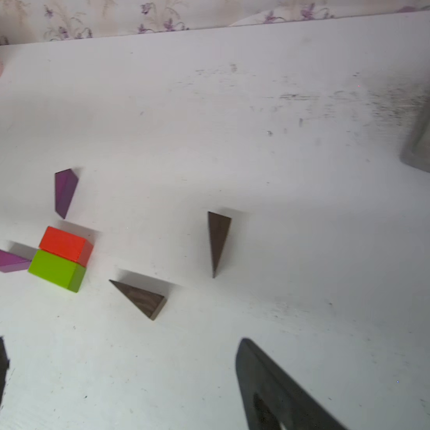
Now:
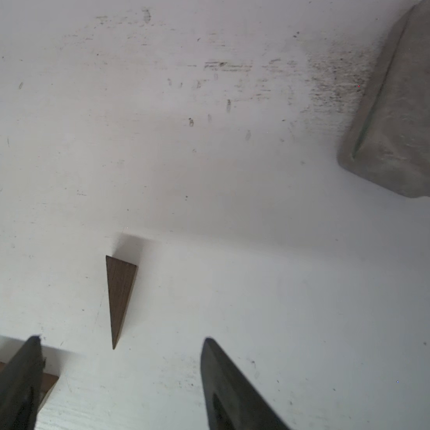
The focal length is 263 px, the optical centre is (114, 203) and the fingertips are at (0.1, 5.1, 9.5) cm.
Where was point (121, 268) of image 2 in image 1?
[219, 220]
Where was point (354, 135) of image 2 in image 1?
[413, 138]
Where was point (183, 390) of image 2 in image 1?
[269, 320]
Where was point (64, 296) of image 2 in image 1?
[171, 245]
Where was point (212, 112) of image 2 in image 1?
[287, 127]
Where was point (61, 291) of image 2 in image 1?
[169, 242]
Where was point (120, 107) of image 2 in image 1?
[214, 124]
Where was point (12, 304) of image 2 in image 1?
[132, 249]
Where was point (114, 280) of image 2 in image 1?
[214, 227]
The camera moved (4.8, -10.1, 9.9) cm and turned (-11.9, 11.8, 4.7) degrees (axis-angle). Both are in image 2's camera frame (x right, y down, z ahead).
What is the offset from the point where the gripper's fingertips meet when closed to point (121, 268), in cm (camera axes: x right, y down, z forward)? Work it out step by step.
In image 1: (219, 220)
Lens distortion: small
Corrected for the turn = (219, 220) rotated by (11.9, -11.8, -4.7) degrees = (160, 159)
Shift in y = 159 - 268 = -109 px
Pixels from centre = 159 - 203 = -44 px
Depth = (focal length * move down - pixels from centre * move ahead) / shift = (263 * (-10.1) - (-44) * 9.9) / (-109) = (-2656.3 - (-435.6)) / (-109) = -2220.7 / (-109) = 20.4 cm
Right of the camera: about 0.6 cm
Down from the camera: about 4.7 cm
From the fingertips = (right, down, depth) - fingertips = (0.6, 4.7, 20.4) - (0.1, 5.1, 9.5) = (0.5, -0.4, 10.9) cm
Between the fingers? no
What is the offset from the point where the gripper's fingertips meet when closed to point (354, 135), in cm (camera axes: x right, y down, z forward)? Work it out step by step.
In image 1: (413, 138)
Lens distortion: small
Corrected for the turn = (413, 138) rotated by (11.9, -11.8, -4.7) degrees = (320, 74)
Shift in y = 74 - 135 = -61 px
Pixels from centre = 74 - 203 = -129 px
Depth = (focal length * move down - pixels from centre * move ahead) / shift = (263 * (-10.1) - (-129) * 9.9) / (-61) = (-2656.3 - (-1277.1)) / (-61) = -1379.2 / (-61) = 22.6 cm
Right of the camera: about 20.7 cm
Down from the camera: about -5.5 cm
From the fingertips = (right, down, depth) - fingertips = (20.7, -5.5, 22.6) - (0.1, 5.1, 9.5) = (20.6, -10.6, 13.1) cm
Between the fingers? no
